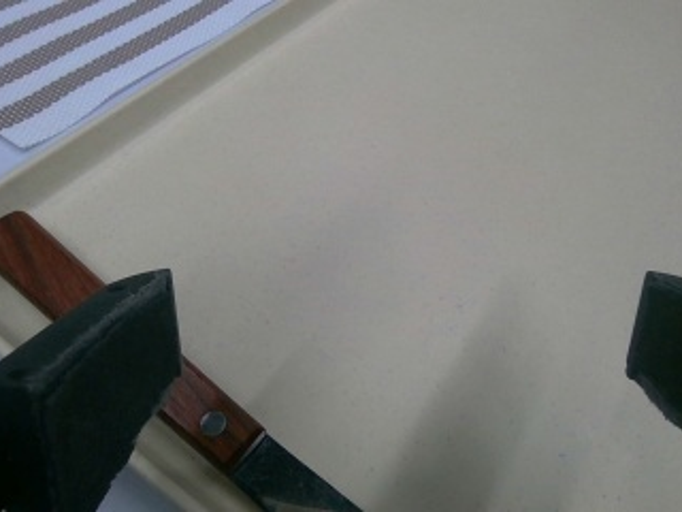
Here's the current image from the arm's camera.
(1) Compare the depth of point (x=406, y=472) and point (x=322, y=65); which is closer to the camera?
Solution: point (x=406, y=472)
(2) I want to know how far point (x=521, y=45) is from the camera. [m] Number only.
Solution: 0.227
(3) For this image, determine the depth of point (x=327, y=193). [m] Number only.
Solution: 0.165
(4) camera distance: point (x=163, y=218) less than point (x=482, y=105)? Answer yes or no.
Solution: Yes
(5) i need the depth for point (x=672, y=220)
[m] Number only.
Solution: 0.170
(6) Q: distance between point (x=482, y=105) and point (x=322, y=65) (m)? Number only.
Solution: 0.072
